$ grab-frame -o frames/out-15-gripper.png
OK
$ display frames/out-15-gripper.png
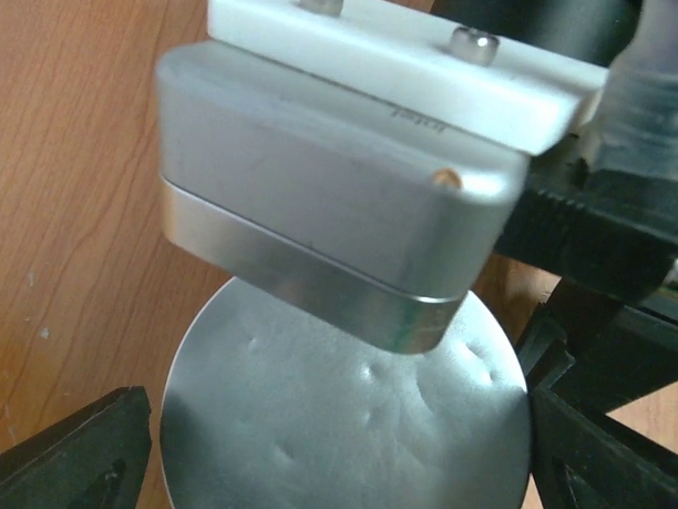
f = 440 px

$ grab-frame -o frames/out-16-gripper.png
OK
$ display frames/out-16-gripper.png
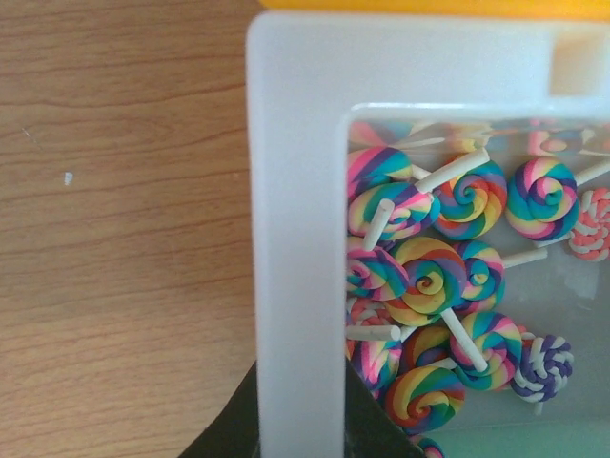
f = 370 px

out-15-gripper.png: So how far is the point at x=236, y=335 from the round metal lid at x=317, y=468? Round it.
Roughly 3 cm.
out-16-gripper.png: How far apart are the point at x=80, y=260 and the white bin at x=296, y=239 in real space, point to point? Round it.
Around 9 cm, point to point.
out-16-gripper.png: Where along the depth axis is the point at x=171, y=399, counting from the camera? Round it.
Roughly 13 cm.
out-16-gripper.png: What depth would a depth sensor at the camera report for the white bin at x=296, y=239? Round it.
Around 6 cm.
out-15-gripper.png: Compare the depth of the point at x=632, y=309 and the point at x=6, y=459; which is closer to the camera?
The point at x=6, y=459, by the look of it.
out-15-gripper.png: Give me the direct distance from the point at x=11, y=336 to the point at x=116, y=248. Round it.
About 5 cm apart.
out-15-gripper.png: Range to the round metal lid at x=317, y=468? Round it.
Close to 9 cm.
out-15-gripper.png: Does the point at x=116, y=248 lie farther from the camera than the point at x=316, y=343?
yes
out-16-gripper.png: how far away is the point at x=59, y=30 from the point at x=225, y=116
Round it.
I'd say 5 cm.
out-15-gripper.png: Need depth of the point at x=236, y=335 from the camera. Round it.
10 cm from the camera.
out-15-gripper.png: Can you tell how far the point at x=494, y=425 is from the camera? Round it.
9 cm, roughly.
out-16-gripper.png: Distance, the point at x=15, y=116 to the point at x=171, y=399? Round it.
Close to 10 cm.
